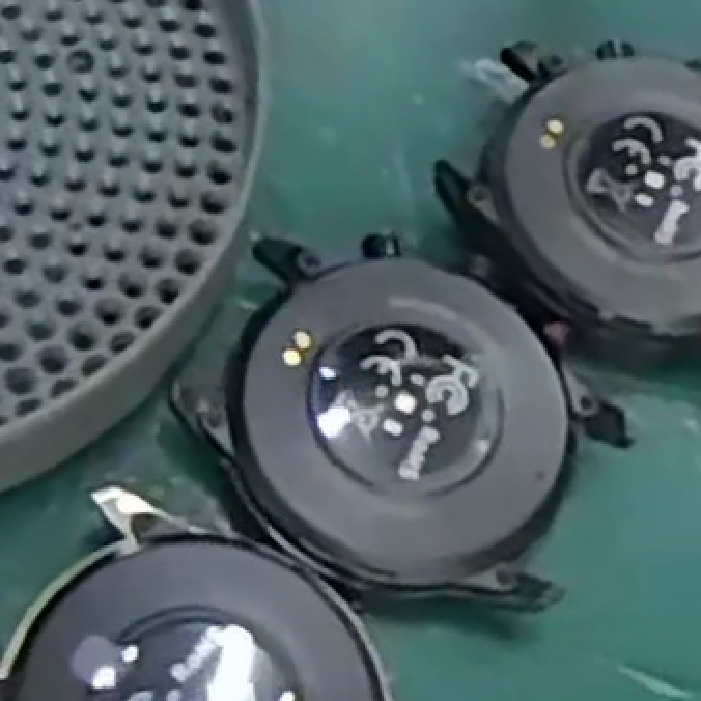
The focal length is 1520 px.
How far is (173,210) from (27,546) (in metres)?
0.049

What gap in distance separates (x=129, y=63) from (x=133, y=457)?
2.26 inches

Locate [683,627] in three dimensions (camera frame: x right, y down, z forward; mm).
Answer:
(41, 34, 196)

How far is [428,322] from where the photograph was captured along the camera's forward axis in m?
0.197

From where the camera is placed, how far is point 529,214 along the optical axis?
209 millimetres

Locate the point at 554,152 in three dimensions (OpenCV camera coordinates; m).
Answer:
(0.028, -0.027, 0.213)

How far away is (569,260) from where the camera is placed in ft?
0.677

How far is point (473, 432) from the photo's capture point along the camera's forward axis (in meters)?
0.192

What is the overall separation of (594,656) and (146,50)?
0.101 m

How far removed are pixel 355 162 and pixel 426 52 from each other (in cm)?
2.3

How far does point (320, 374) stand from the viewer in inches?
7.58

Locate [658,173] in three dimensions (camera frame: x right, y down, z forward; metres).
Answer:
(0.042, -0.024, 0.212)

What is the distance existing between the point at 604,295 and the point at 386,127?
42 mm

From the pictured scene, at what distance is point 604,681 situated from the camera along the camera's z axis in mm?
192

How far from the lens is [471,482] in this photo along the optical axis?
189 mm

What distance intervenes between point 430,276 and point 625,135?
37 millimetres

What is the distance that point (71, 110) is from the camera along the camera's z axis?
208mm

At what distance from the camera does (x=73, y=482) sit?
193 millimetres
